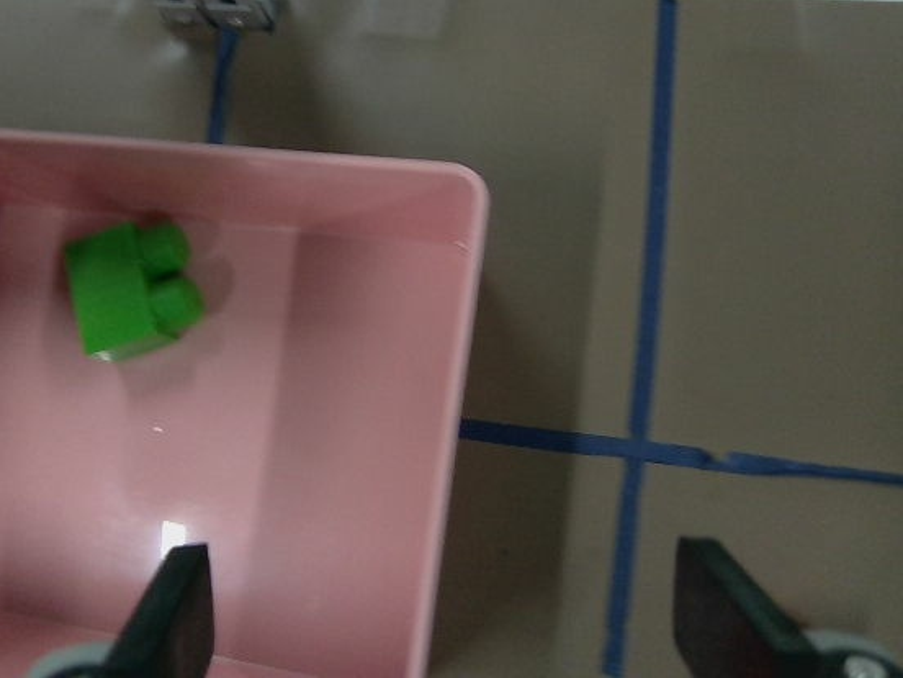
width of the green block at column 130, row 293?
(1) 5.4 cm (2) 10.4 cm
(1)
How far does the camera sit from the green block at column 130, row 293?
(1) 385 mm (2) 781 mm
(1)
